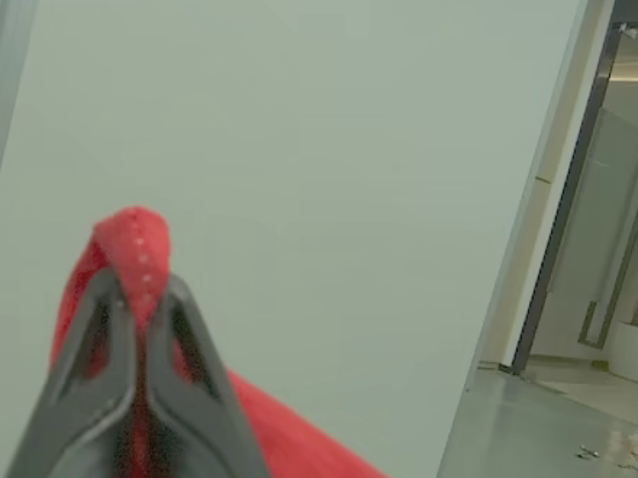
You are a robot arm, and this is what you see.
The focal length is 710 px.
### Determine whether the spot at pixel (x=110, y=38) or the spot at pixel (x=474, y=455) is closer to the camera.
the spot at pixel (x=110, y=38)

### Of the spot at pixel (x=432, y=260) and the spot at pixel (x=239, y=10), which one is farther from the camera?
the spot at pixel (x=432, y=260)

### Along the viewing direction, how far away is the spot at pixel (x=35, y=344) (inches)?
29in

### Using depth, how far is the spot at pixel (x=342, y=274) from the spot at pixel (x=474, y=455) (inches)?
89in

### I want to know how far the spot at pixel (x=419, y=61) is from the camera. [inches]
42in

